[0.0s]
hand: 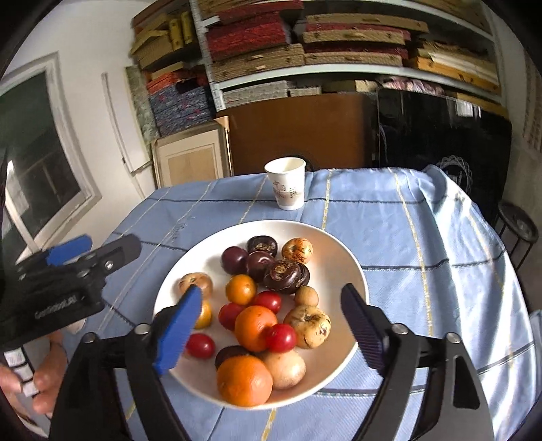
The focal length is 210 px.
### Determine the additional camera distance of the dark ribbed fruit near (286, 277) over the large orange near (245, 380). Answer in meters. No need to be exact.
It's 0.10 meters farther away.

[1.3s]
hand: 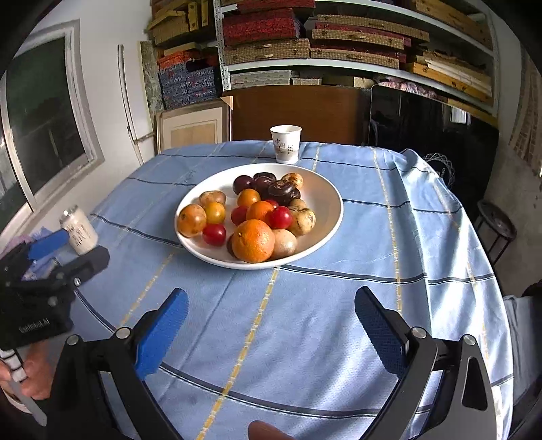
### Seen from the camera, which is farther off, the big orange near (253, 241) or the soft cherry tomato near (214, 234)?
Farther: the soft cherry tomato

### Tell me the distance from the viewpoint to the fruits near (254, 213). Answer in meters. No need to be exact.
Somewhere near 0.27 meters.

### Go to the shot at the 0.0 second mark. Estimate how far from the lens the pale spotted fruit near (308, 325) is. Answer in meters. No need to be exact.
The pale spotted fruit near (308, 325) sits about 0.17 meters away.

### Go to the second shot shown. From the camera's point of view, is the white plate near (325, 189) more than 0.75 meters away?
No

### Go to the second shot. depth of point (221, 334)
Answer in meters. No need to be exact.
About 0.20 meters.

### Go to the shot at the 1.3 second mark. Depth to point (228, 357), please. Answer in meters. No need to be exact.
0.18 meters, roughly.

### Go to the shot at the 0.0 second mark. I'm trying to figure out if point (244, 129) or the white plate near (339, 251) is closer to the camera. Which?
The white plate near (339, 251) is closer to the camera.

